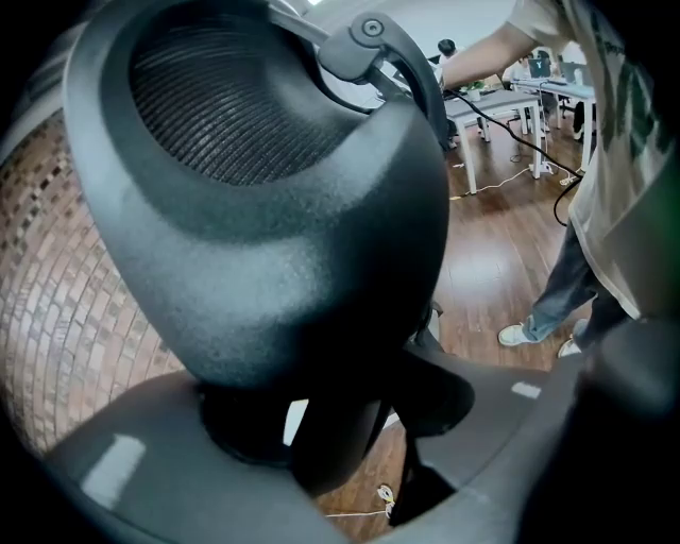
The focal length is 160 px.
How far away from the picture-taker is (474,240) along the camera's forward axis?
98.5cm

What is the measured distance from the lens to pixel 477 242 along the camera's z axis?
3.157 ft

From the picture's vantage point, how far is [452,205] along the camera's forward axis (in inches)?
49.33

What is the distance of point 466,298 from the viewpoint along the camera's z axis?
2.805 feet

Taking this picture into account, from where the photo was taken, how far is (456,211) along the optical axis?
119.7cm

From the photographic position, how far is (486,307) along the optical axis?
75.6 cm

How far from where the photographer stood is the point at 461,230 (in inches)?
42.92

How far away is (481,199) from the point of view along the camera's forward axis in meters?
1.079

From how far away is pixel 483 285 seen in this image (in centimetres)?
81.8
